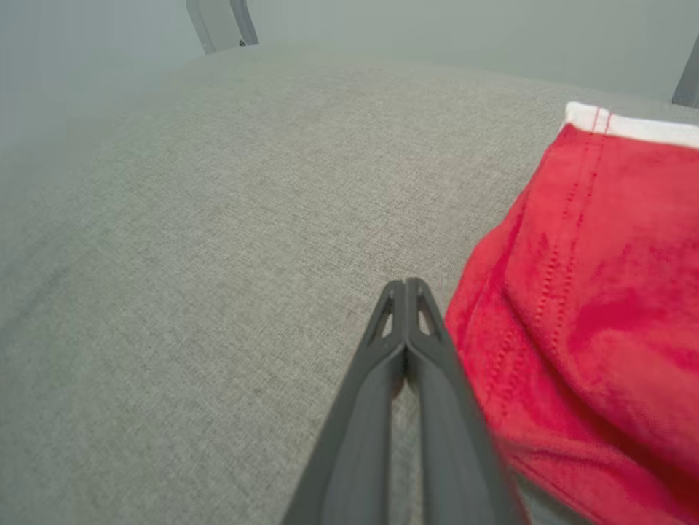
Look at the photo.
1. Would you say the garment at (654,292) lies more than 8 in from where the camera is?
Nope
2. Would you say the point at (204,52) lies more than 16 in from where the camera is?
Yep
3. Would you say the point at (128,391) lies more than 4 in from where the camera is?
Yep
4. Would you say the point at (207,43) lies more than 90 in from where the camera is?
Nope
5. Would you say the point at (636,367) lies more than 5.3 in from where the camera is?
Nope
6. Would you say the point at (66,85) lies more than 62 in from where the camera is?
Nope
